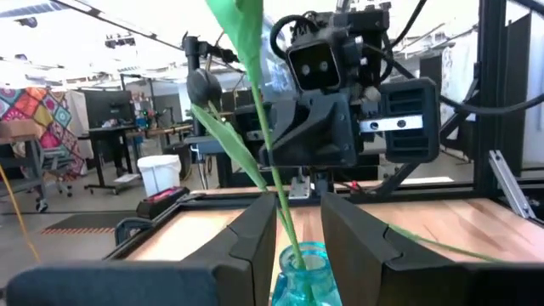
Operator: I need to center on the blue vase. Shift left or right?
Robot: Right.
